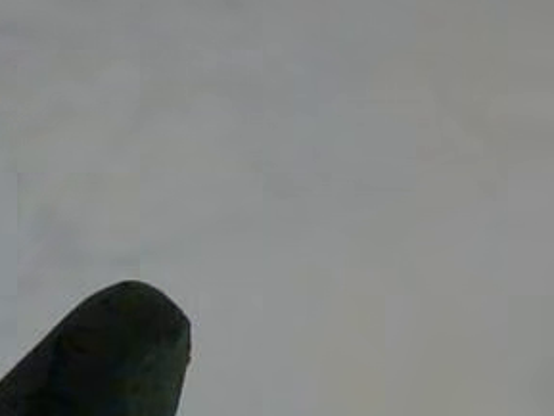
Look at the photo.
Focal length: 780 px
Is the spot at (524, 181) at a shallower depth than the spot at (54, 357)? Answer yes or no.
No.
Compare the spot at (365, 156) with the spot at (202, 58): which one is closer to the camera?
The spot at (365, 156).
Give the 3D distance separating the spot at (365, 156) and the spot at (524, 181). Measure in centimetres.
8.0 cm.
